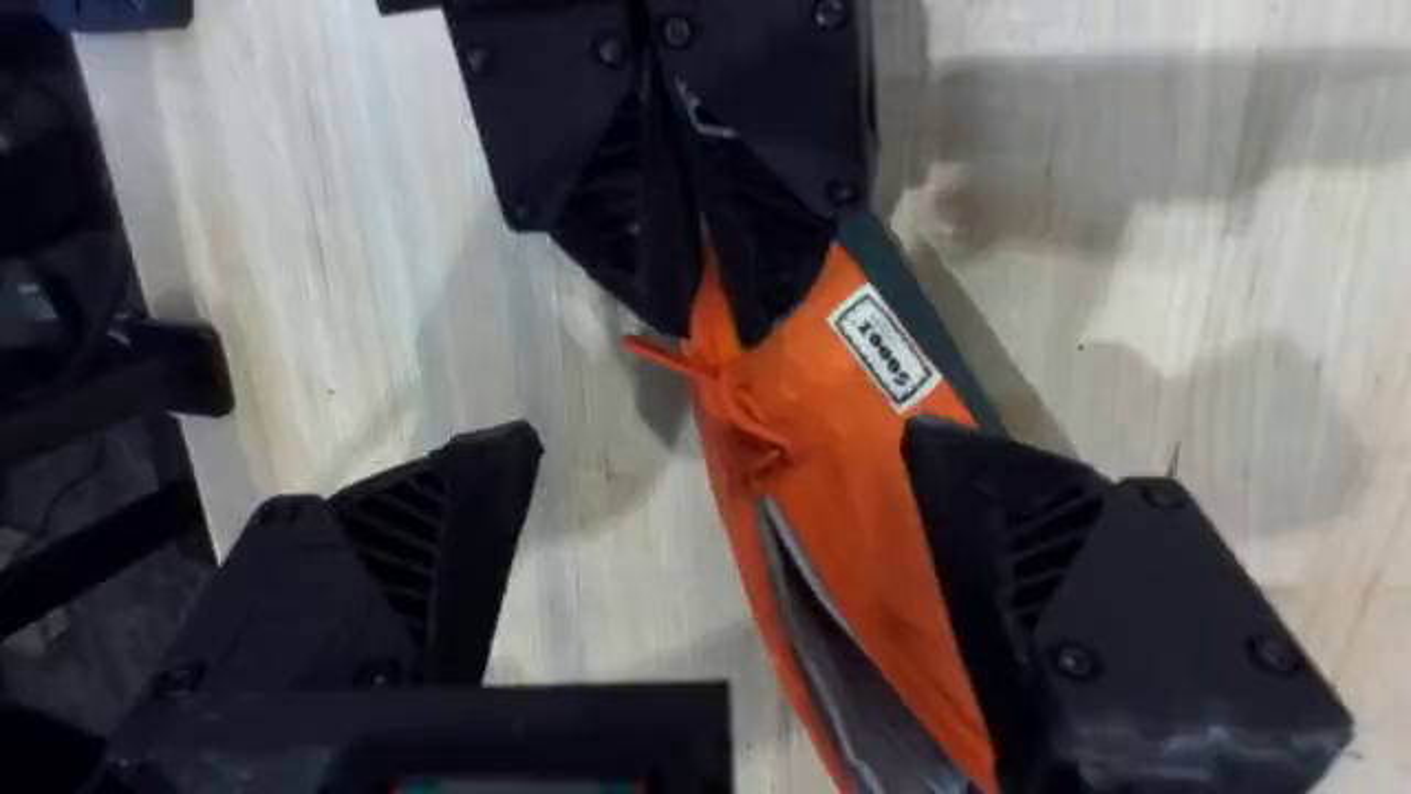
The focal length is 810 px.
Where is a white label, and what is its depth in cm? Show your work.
Pixel: (865, 323)
Edges: (847, 300), (922, 398)
Apparent size = sqrt((922 - 847)^2 + (398 - 300)^2) = 123 px
Physical size ≈ 3.7 cm
Depth = focal length * physical size / apparent size = 810 * 3.7 / 123 = 24.4 cm
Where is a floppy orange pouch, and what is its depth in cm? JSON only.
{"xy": [810, 398], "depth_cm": 22.8}
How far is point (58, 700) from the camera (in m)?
2.09
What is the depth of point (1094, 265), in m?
0.26
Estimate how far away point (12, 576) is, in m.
1.23
